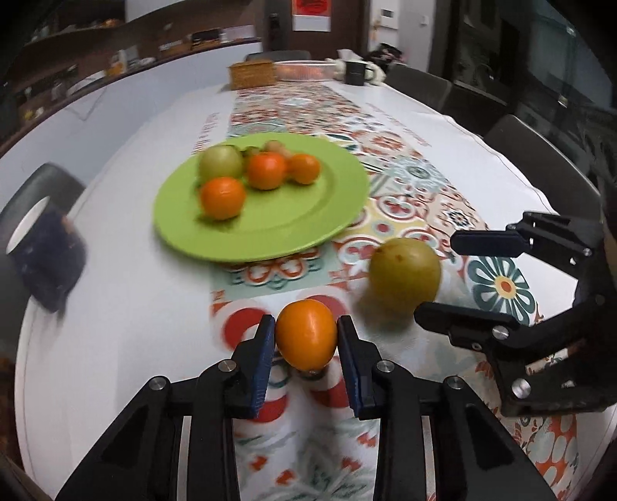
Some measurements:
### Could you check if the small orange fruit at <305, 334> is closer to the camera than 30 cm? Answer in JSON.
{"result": true}

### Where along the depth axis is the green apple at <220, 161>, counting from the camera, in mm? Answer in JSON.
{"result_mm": 203}

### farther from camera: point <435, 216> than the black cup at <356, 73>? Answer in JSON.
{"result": false}

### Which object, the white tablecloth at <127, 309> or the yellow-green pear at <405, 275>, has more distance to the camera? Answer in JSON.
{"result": "white tablecloth"}

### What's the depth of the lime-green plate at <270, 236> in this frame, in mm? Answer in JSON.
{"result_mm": 175}

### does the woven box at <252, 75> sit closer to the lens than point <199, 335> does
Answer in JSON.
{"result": false}

